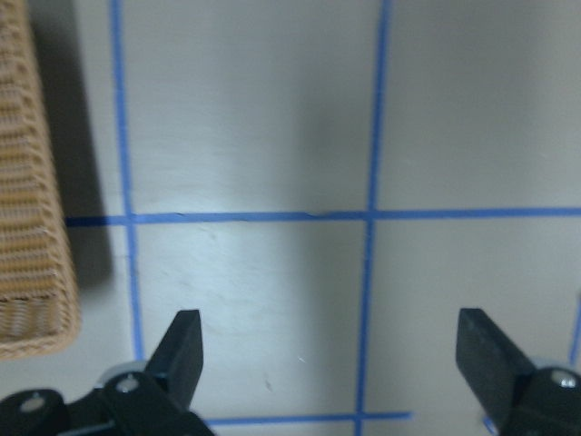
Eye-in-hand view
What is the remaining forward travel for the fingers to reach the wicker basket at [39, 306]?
23.1 cm
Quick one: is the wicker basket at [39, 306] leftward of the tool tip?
yes
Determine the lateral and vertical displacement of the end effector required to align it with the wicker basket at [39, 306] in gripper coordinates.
26.8 cm left, 9.9 cm down
